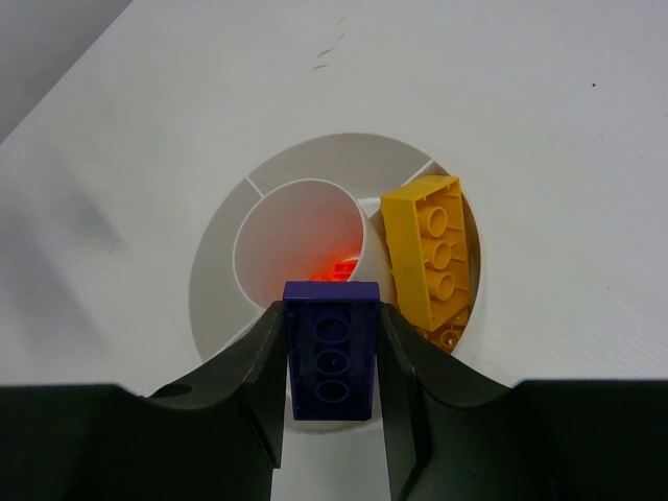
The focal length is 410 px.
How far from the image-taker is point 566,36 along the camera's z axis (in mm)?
304

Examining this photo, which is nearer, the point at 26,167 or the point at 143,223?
the point at 143,223

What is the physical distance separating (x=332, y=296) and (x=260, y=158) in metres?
0.256

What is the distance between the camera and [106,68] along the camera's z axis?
50.9 centimetres

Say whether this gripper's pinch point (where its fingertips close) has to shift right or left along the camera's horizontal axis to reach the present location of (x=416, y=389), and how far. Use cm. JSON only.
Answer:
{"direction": "right", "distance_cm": 1.7}

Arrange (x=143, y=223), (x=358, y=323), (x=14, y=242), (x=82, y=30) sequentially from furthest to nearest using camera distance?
(x=82, y=30), (x=14, y=242), (x=143, y=223), (x=358, y=323)

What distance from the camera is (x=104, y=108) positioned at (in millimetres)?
476

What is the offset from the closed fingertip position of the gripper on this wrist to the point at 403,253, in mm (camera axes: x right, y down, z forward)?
(30, -23, 29)

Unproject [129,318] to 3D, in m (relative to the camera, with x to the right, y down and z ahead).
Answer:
(-0.177, 0.053, 0.341)

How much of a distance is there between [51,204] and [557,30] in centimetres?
50.9

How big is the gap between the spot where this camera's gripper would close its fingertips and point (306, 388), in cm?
2.9

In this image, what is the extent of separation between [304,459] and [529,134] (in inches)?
10.36

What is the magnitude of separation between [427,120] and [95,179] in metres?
0.346

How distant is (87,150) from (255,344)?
1.511 feet

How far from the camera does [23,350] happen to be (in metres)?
0.369

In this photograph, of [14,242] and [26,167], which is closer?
[14,242]

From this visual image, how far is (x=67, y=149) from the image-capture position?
468 mm

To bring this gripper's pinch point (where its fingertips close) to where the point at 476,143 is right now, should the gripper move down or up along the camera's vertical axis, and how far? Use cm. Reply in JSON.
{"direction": "up", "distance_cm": 10.2}

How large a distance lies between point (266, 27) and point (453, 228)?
14.08 inches

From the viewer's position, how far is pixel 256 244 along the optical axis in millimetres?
195

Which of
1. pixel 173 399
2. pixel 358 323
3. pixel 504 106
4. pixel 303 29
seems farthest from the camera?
pixel 303 29

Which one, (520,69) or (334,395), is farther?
(520,69)

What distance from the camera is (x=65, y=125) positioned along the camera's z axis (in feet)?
1.608

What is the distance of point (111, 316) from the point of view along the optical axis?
0.349 m

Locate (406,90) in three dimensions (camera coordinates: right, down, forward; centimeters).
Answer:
(5.3, -13.5, 33.5)

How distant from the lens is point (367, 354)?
0.475ft

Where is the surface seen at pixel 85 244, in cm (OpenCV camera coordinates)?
(-24.9, -1.1, 39.5)
